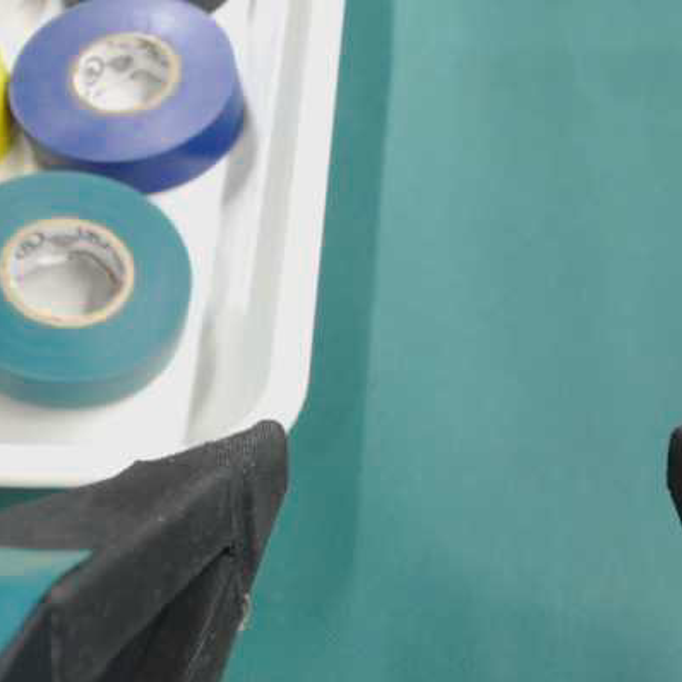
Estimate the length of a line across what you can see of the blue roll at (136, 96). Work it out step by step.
Actual size ≈ 7.5 cm
Opposite edges: (11, 96), (242, 96)
Size in pixels = 242 - 11 = 231 px
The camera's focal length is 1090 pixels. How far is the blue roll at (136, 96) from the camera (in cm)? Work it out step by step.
Distance = focal length × actual size / size in pixels = 1090 × 7.5 / 231 = 35.4 cm
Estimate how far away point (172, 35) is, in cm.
37.0
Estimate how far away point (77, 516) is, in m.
0.116
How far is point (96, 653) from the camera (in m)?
0.103
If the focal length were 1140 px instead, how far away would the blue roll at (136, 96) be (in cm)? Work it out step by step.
Distance = focal length × actual size / size in pixels = 1140 × 7.5 / 231 = 37.0 cm
